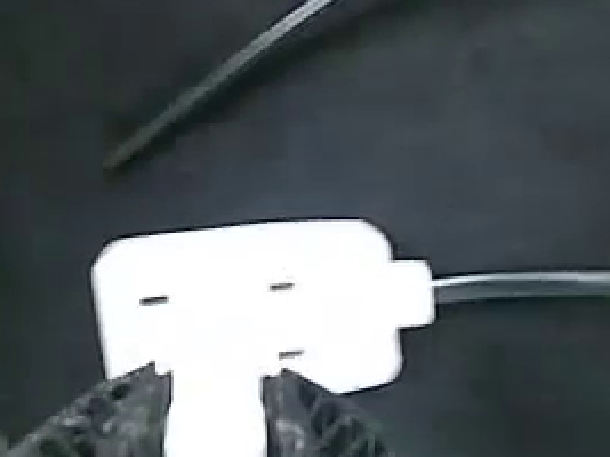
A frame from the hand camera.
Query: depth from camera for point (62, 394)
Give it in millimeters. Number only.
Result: 198
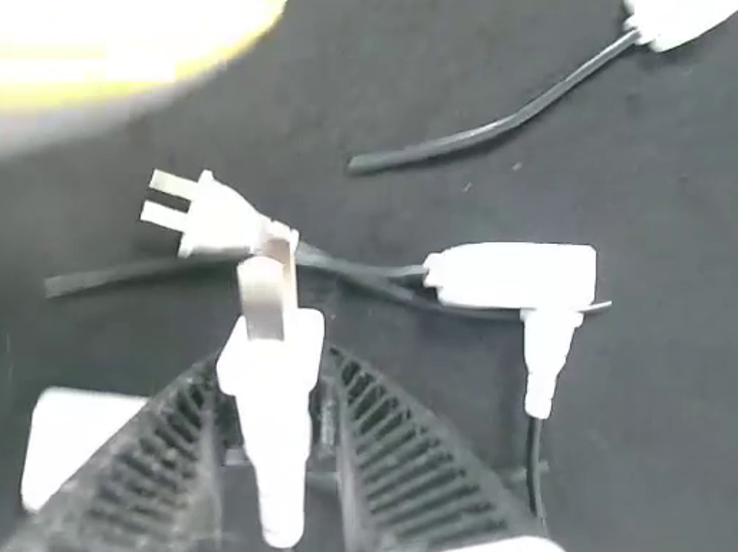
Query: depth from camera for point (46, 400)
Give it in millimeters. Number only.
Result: 206
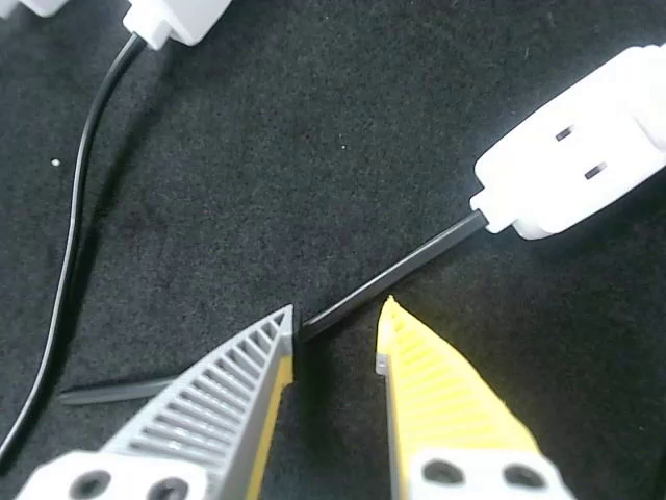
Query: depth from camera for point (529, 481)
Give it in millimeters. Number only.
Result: 73
